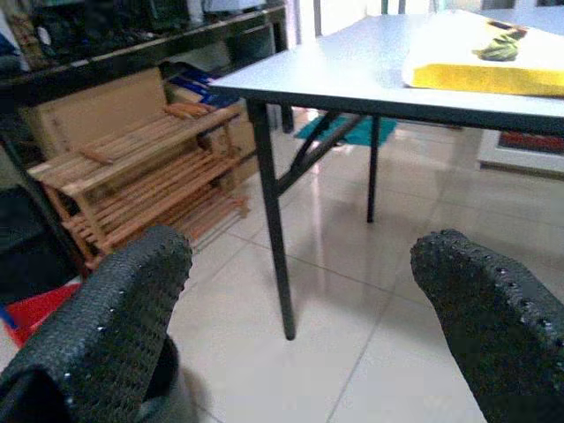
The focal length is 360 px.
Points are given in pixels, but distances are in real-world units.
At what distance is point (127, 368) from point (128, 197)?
3.965 ft

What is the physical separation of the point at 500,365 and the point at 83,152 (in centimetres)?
112.7

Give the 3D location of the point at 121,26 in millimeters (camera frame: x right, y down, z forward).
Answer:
(-571, -659, 1261)

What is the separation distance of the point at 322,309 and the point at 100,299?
1029 mm

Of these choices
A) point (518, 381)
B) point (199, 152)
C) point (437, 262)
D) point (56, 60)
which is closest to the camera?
point (518, 381)

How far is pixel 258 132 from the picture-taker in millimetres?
668

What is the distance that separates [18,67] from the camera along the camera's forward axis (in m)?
0.984

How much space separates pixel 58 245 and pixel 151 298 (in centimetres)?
131.0

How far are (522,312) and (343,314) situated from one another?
1.004 m

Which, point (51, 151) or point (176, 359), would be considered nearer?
point (176, 359)

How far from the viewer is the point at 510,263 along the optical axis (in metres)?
0.078

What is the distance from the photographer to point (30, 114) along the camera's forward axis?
1.004m

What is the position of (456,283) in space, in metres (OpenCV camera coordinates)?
(0.041, 0.017, 0.084)

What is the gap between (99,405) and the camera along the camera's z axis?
0.199ft

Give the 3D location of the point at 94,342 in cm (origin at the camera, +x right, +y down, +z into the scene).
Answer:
(-3.0, 2.1, 5.8)

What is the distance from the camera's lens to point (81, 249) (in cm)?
113.7

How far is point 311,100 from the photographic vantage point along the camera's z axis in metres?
0.505

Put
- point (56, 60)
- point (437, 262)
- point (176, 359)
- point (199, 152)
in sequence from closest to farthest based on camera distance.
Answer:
point (437, 262) < point (176, 359) < point (56, 60) < point (199, 152)

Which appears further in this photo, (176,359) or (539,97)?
(176,359)

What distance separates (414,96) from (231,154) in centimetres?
91.3

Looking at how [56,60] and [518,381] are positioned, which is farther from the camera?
[56,60]

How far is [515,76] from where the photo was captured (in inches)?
15.08

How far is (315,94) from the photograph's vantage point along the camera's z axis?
19.50 inches
